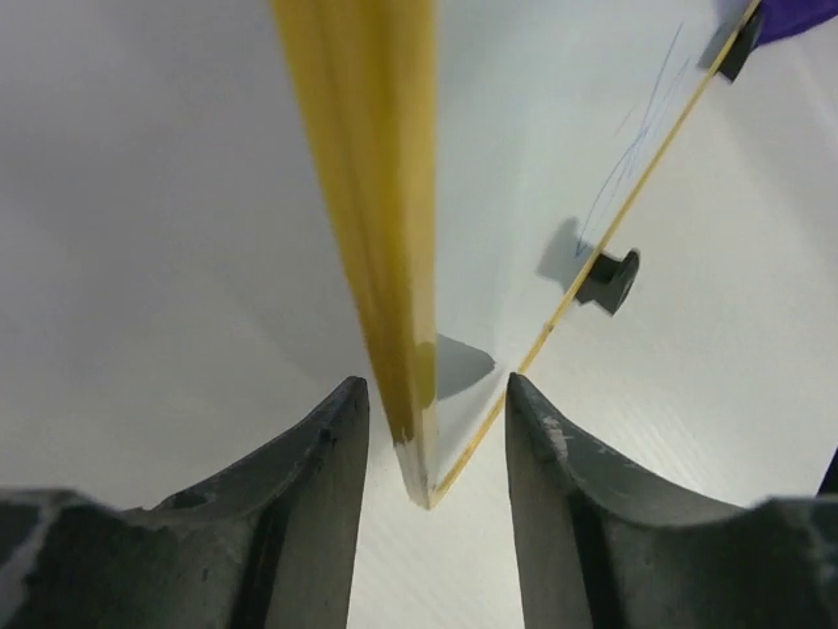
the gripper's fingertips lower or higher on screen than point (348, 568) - Higher.
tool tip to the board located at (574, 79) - 7 in.
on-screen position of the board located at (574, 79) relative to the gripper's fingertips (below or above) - Above.
